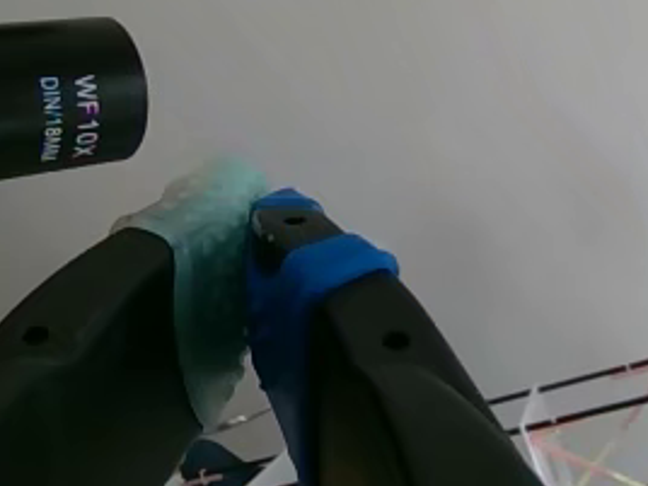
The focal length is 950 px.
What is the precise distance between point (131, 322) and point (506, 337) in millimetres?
1310

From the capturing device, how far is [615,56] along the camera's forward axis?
1044mm

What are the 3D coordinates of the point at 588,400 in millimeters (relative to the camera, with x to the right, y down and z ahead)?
(384, 228, 1377)

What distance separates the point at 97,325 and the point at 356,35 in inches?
39.67

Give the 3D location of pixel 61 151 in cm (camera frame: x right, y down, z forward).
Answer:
(-4.7, -1.6, 16.9)

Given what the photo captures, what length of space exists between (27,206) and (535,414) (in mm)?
764

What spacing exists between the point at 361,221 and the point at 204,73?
0.950ft

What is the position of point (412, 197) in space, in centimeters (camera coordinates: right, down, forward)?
(11.3, -6.0, 122.0)

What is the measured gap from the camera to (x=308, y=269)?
104 millimetres

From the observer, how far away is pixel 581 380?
1.37 meters

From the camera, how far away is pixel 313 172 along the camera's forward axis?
121.2cm

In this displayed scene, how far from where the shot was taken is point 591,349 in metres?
1.36

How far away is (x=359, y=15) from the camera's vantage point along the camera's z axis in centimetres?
105.0

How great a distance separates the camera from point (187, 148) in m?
1.21

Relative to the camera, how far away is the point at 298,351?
10.4cm

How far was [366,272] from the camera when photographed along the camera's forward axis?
105 mm
